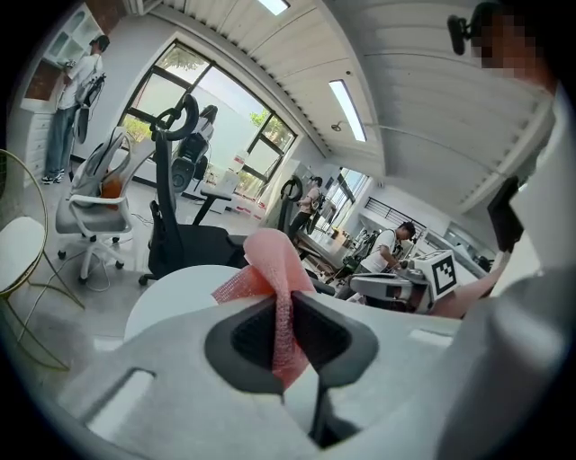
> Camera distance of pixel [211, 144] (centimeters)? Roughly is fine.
235 centimeters
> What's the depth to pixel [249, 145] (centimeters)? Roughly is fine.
285 centimeters
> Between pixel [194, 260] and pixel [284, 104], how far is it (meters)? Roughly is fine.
3.47 meters
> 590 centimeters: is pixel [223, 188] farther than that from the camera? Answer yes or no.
no
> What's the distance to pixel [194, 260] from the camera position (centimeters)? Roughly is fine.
65 centimeters
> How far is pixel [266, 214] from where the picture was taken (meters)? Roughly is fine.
3.43 meters
